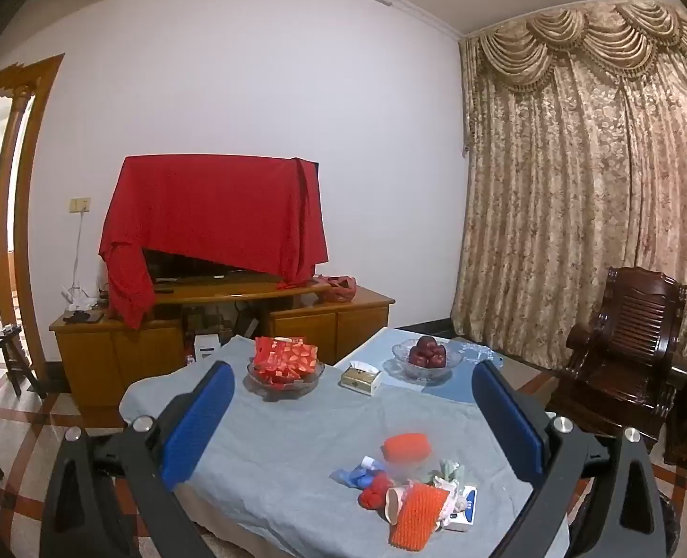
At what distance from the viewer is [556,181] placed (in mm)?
1889

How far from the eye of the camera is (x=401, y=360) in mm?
1017

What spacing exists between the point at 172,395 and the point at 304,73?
6.936ft

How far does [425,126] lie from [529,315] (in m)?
1.970

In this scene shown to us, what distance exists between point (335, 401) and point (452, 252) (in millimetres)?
2331

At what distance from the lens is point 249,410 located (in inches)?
30.59

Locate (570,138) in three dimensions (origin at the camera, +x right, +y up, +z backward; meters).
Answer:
(1.906, 1.212, -1.686)

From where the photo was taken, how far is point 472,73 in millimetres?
2380

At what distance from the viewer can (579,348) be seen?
120.1cm

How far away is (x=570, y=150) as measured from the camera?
1714 mm

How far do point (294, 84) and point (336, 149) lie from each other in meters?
0.589

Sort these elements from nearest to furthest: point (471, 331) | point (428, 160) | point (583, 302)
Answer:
point (583, 302) → point (428, 160) → point (471, 331)

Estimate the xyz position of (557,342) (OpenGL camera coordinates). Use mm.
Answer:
(1824, -540, -1945)

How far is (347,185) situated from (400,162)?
58.2 centimetres

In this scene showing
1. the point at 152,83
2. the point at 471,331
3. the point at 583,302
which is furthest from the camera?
the point at 471,331

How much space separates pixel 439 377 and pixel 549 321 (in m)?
1.729

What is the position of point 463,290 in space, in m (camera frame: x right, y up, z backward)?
(1.241, -0.119, -2.828)

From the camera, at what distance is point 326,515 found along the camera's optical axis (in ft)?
1.424

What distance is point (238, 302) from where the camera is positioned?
68.66 inches

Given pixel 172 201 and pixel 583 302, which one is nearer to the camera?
pixel 172 201

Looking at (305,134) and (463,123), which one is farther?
(463,123)

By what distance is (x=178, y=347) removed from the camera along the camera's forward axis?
4.204 ft

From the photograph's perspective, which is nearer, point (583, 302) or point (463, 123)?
point (583, 302)
